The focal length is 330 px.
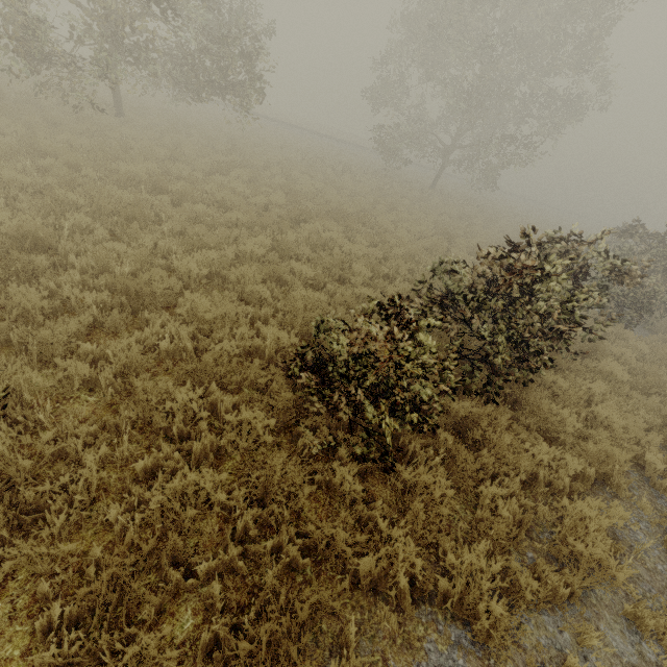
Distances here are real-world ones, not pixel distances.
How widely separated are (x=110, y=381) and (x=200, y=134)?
61.4ft

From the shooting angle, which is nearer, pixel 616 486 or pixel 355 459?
pixel 355 459

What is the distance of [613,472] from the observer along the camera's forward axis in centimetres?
552

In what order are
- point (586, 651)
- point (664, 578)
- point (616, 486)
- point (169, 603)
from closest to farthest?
point (169, 603) → point (586, 651) → point (664, 578) → point (616, 486)

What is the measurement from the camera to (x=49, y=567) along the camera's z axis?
107 inches

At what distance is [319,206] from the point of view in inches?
538

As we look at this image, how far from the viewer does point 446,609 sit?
334 centimetres

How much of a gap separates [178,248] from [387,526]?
638 centimetres

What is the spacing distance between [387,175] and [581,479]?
25.1 m

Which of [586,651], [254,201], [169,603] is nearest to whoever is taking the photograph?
[169,603]

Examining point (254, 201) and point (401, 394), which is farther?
point (254, 201)

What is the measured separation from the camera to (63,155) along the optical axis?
954 centimetres

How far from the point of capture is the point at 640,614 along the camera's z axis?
3.65 meters

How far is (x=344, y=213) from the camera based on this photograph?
44.1ft

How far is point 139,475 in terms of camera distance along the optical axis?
11.9ft

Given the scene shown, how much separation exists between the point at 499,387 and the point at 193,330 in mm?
5022

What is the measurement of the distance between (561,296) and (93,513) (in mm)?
6500

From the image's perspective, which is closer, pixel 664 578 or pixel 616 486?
pixel 664 578

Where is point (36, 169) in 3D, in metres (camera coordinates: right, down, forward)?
(-7.91, -4.38, 8.90)

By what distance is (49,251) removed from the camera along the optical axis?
19.4 ft

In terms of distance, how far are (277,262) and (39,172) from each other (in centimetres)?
645

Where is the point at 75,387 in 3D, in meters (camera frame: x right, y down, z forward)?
(-3.06, 0.64, 3.96)

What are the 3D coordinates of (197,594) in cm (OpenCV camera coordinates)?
(-121, 232, 296)
